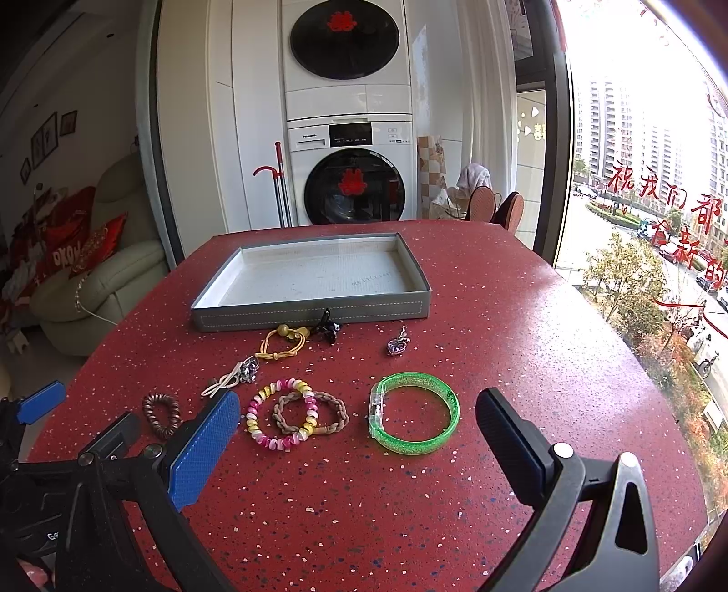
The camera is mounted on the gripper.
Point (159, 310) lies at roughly 38.0 cm from the camera.
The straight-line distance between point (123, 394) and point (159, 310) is 18.7 cm.
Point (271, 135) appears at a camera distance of 111.3 cm.
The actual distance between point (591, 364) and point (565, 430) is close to 10.9 cm.
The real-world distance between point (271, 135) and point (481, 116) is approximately 98.3 cm.
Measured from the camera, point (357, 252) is 48.4 cm away.
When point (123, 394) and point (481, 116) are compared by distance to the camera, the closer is point (123, 394).
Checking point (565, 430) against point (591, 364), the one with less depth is point (565, 430).
